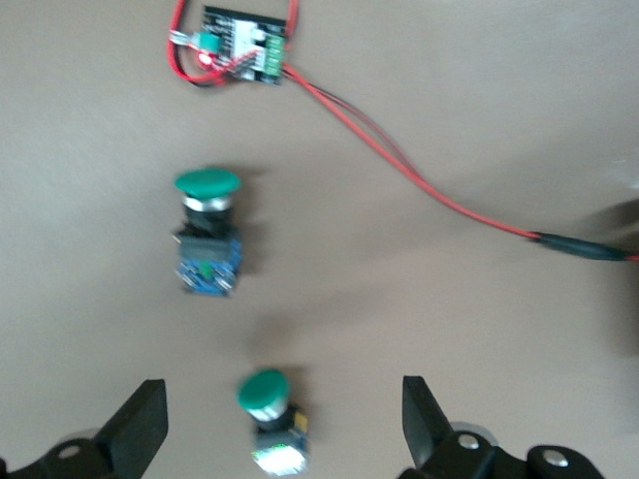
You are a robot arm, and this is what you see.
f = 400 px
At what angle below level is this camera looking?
70°
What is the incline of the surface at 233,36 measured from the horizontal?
3°
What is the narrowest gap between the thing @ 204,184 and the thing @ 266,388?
14 centimetres
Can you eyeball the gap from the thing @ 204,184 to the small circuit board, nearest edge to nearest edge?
6 centimetres
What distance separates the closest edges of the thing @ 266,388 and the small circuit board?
21 centimetres
